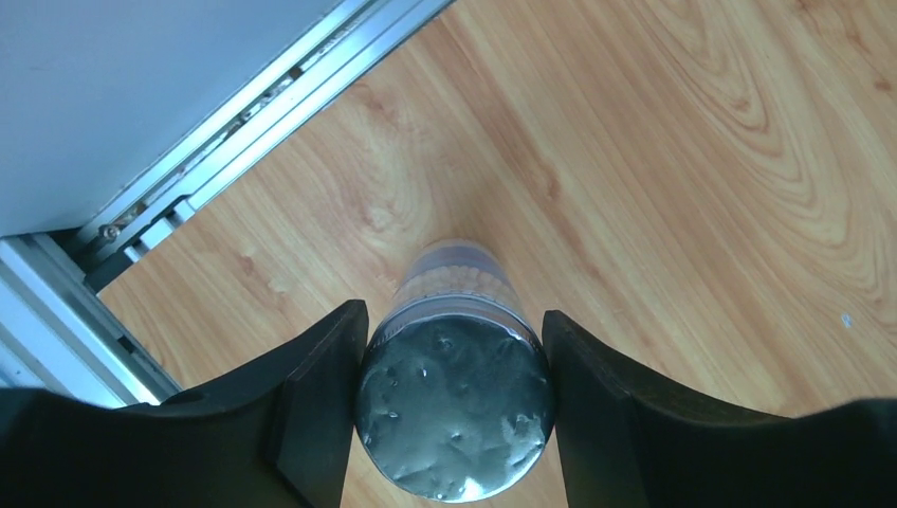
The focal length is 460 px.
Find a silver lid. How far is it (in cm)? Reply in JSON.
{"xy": [456, 396], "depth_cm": 11.3}
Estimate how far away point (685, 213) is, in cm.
26.5
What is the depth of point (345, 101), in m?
0.25
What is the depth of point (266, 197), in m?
0.26
